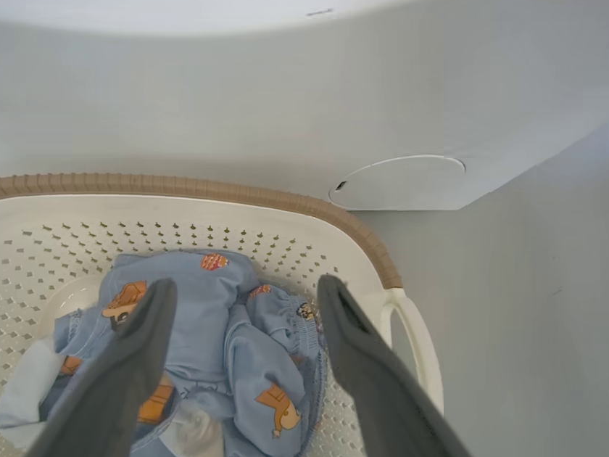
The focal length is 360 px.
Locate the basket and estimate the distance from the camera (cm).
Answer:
(142, 184), 21.2 cm

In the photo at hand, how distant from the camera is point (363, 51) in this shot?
15.9 cm

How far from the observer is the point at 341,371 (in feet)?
0.28

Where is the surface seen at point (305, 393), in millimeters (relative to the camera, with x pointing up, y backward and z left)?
(-123, -271, -1)

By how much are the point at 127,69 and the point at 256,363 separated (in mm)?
191

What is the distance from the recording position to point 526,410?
1.201 feet

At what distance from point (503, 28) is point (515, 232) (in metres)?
0.33

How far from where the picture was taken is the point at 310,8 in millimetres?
136

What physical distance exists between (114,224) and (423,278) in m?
0.29

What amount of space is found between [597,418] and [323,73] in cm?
43.9

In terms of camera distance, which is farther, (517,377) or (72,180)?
(517,377)

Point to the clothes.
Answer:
(208, 320)

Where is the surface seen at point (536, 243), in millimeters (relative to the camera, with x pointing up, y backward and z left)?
(-17, -437, -259)

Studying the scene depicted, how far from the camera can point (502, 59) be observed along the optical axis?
17.6cm

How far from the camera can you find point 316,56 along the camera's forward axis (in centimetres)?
15.7

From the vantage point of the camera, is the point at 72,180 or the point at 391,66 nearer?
the point at 391,66

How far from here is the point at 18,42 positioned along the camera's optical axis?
0.12 m

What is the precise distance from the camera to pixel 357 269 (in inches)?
9.43

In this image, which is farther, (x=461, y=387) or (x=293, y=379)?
(x=461, y=387)
